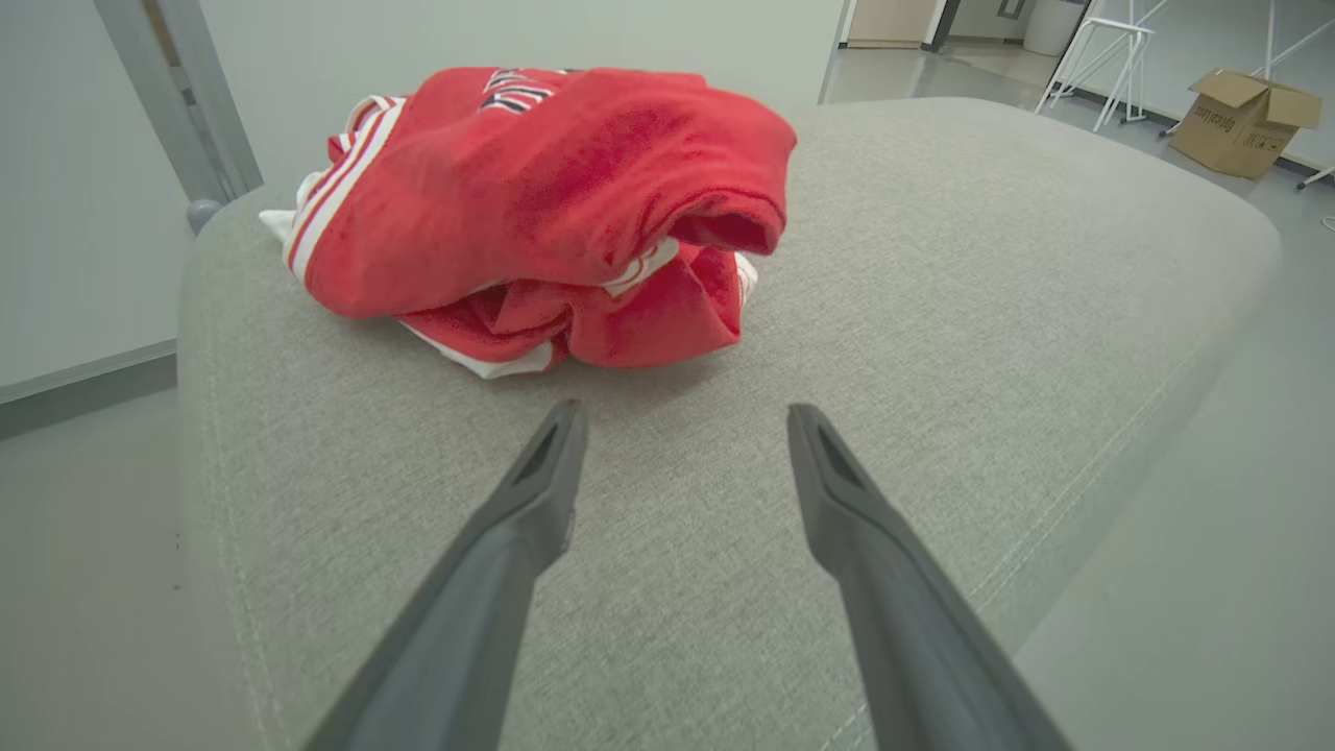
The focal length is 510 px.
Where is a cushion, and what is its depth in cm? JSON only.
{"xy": [1008, 293], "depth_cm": 32.4}
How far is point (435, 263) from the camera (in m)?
0.173
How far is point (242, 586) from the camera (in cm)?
17.9
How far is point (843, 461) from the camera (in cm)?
9.1
